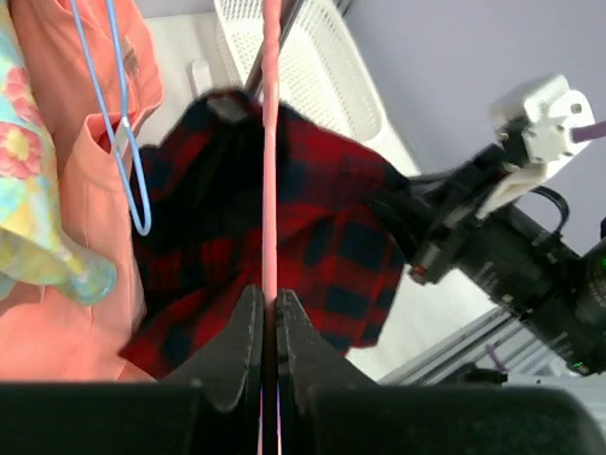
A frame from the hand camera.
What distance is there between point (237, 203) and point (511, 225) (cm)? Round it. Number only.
23
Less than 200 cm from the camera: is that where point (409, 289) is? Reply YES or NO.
YES
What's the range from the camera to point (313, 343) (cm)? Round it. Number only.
10
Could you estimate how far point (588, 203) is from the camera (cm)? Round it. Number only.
77
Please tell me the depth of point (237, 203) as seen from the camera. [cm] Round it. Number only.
43
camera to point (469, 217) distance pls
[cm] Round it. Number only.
29
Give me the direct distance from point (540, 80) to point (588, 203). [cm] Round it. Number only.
61
